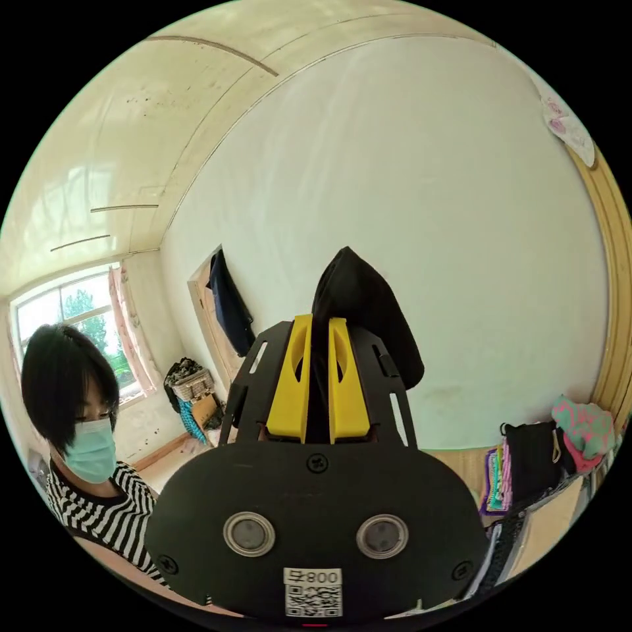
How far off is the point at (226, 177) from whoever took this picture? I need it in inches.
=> 36.8in
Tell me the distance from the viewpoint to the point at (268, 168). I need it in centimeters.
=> 76.7cm
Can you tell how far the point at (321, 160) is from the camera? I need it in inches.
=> 24.7in
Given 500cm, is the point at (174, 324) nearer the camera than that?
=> yes
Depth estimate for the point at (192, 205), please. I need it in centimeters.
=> 125.2cm
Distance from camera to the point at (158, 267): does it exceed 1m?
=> yes
